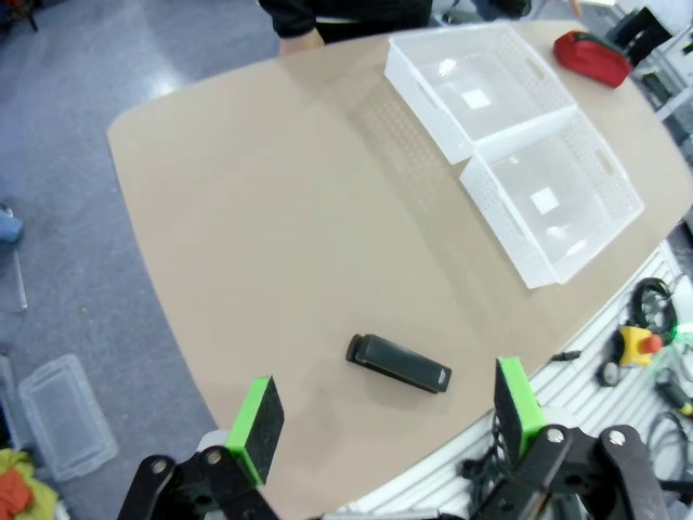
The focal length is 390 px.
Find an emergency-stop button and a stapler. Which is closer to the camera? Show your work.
Emergency-stop button: at (644, 345), depth ≈ 61.3 cm
Stapler: at (396, 363), depth ≈ 41.1 cm
Comparison: 41.1 < 61.3
Closer: stapler
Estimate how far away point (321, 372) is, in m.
0.44
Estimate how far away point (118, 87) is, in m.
1.53
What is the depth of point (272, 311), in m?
0.45
